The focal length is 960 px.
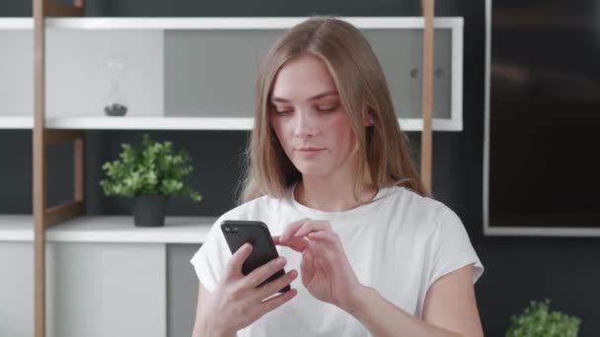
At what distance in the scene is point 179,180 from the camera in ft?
10.7

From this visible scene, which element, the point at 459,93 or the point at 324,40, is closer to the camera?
the point at 324,40

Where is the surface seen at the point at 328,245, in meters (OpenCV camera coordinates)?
(0.04, 0.11, 1.38)

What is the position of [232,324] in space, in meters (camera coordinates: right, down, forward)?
(-0.10, 0.23, 1.43)

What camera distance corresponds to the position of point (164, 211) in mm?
3205

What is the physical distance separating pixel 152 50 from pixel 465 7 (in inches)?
44.4

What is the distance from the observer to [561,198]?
3.28m

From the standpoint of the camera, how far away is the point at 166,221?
3359 mm

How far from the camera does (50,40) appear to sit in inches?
139

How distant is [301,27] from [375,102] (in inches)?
6.8

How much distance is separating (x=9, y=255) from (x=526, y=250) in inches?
70.2

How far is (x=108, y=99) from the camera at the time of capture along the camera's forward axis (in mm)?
3336

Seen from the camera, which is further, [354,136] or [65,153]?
[65,153]

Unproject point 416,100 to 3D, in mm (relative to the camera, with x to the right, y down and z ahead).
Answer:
(375, -220, 3096)

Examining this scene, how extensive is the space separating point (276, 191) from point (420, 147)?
172 centimetres

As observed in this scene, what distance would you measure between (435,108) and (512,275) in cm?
74

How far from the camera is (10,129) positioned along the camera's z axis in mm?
3600

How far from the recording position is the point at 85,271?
313 centimetres

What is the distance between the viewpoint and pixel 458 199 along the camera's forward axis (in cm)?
343

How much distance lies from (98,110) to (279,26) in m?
0.83

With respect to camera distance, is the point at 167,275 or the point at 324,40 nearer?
the point at 324,40
